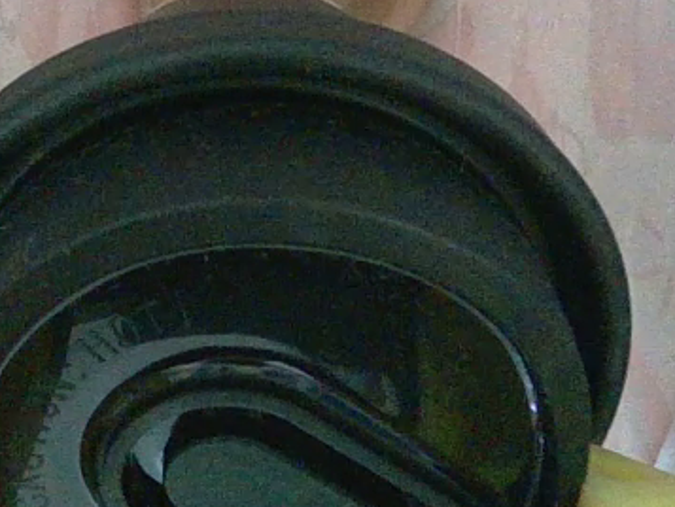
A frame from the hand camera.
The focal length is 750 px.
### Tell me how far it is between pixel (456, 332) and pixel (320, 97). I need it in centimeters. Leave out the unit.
2.6

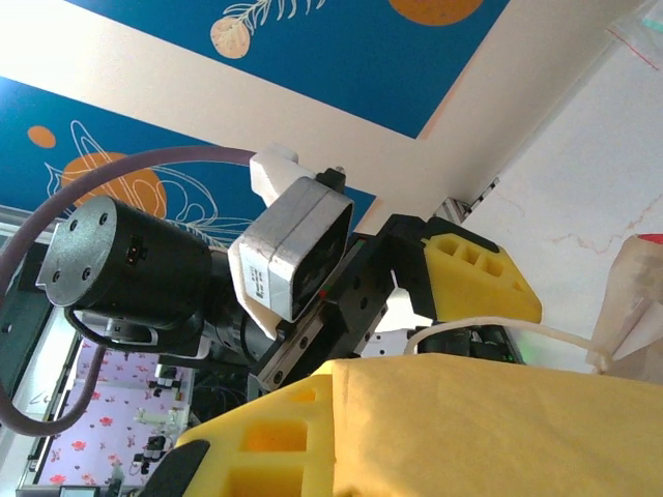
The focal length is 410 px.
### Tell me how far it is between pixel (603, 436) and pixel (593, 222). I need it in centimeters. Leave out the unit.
50.4

